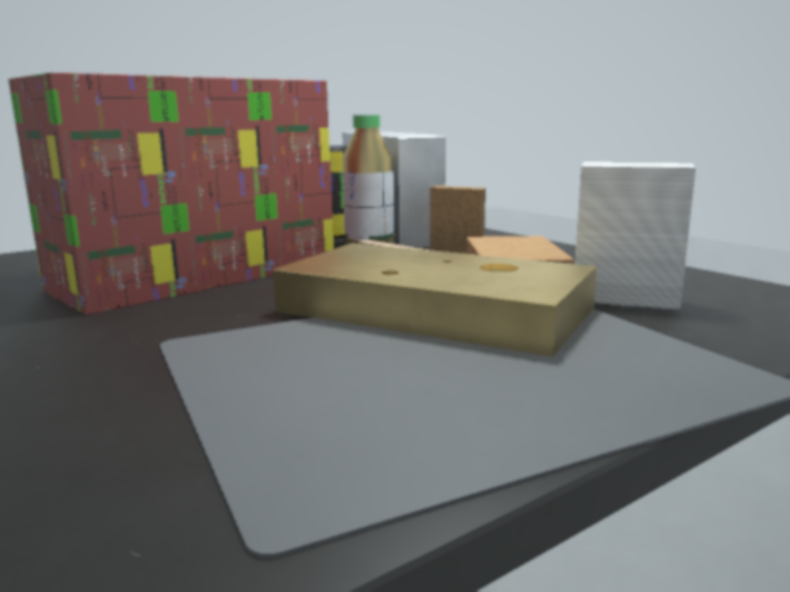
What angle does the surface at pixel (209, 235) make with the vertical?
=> 0°
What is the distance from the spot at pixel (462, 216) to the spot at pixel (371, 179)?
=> 10.4 centimetres
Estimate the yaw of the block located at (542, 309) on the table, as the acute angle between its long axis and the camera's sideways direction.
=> 29°
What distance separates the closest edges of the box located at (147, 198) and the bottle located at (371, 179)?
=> 4.5 centimetres
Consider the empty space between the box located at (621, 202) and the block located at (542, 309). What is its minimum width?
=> 1.8 centimetres
